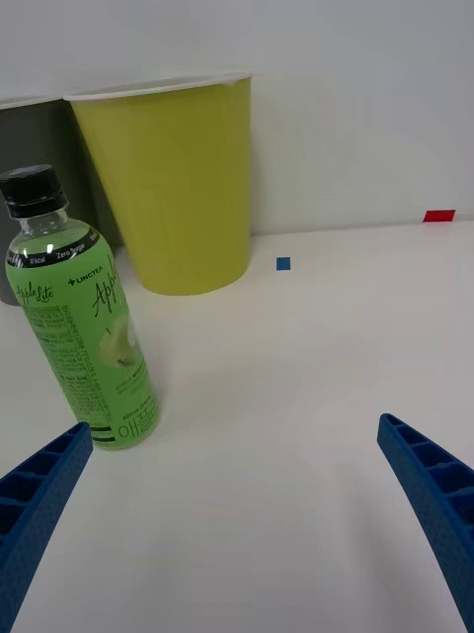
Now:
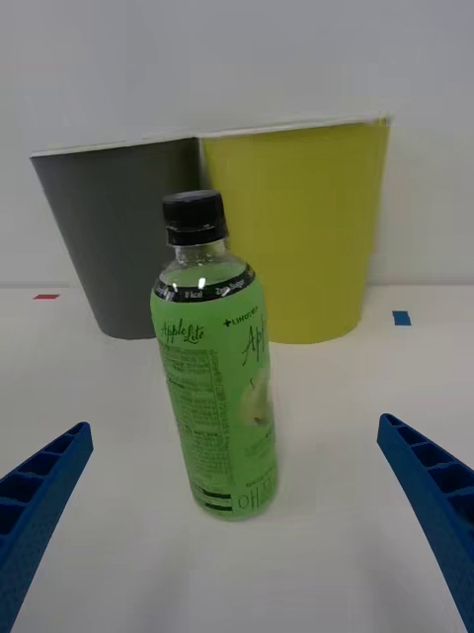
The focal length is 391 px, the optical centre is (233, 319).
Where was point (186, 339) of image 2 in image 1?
[38, 299]
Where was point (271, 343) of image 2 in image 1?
[165, 296]
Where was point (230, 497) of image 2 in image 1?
[110, 429]
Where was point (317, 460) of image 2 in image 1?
[194, 392]
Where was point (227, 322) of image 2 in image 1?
[71, 281]
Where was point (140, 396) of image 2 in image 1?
[40, 357]
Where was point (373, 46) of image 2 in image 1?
[236, 1]
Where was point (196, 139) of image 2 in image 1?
[64, 101]
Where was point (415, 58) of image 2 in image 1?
[276, 14]
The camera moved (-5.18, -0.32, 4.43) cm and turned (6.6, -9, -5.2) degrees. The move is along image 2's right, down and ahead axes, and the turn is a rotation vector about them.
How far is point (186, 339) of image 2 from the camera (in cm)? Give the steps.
Same point in image 1: (38, 299)
Lens distortion: small
Corrected for the turn = (38, 299) rotated by (-6.6, 9, 5.2) degrees = (110, 330)
Shift in x = 110 − 186 = -76 px
Pixels from centre = 110 − 233 = -123 px
Depth = (focal length × move right − pixels from centre × move ahead) ÷ shift = (391 × (-5.18) − (-123) × 4.43) ÷ (-76) = (-2025.38 − (-544.89)) ÷ (-76) = -1480.49 ÷ (-76) = 19.5 cm
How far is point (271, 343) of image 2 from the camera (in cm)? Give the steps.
Same point in image 1: (165, 296)
Lens distortion: small
Corrected for the turn = (165, 296) rotated by (-6.6, 9, 5.2) degrees = (227, 338)
Shift in x = 227 − 271 = -44 px
Pixels from centre = 227 − 233 = -6 px
Depth = (focal length × move right − pixels from centre × move ahead) ÷ shift = (391 × (-5.18) − (-6) × 4.43) ÷ (-44) = (-2025.38 − (-26.58)) ÷ (-44) = -1998.8 ÷ (-44) = 45.4 cm
